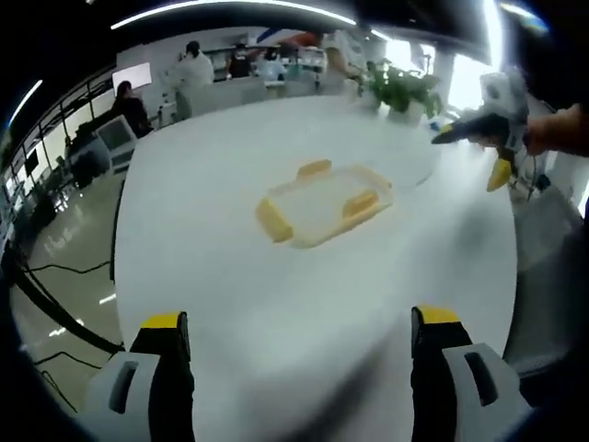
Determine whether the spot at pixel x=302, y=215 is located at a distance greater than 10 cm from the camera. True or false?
true
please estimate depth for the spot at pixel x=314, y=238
about 21.9 cm
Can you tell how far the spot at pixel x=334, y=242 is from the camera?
about 21.7 cm
